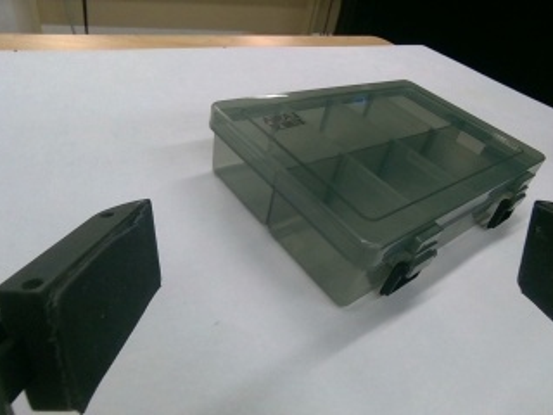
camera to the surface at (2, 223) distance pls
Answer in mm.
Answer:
187 mm
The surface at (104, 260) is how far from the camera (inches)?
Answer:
2.9 in
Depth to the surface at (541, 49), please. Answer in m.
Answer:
0.909 m
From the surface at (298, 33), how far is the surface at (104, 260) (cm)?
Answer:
191.6 cm
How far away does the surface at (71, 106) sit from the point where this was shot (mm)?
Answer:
279 mm
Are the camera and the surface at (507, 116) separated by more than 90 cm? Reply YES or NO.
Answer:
NO
